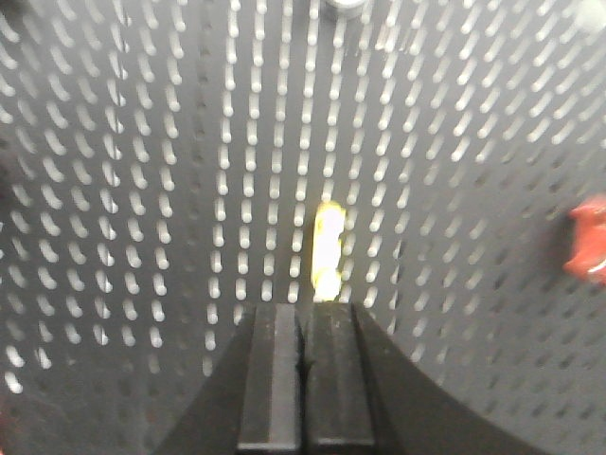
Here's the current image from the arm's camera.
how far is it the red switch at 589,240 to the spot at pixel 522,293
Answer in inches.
1.9

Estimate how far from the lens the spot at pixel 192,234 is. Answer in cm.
27.9

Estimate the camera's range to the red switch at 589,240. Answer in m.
0.278

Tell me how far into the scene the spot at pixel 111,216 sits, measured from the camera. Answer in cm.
27.5

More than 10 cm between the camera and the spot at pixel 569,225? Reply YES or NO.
YES

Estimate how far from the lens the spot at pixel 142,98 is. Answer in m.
0.274

